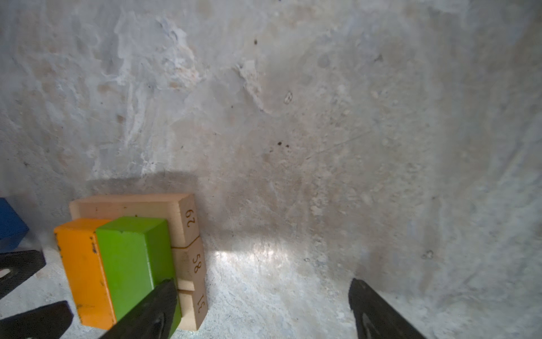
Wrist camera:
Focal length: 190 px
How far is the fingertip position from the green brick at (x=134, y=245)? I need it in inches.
Approximately 2.5 inches.
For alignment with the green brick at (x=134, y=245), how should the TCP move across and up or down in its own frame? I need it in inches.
Go 2.3 inches left and 0.9 inches up.
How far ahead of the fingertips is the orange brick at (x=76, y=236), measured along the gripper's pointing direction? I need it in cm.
Looks like 1.4 centimeters.
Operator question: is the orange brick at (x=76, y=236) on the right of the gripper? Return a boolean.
false
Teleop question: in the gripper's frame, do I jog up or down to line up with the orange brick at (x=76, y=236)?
It's up.
